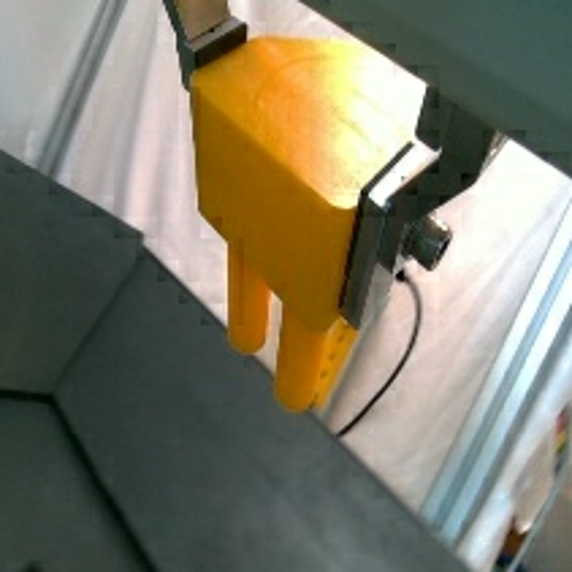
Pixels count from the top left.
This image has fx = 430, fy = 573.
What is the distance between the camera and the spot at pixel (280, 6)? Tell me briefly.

About 80.6 cm.

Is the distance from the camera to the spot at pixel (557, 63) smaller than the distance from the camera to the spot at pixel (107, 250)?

Yes

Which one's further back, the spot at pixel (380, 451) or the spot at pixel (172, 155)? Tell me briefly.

The spot at pixel (172, 155).

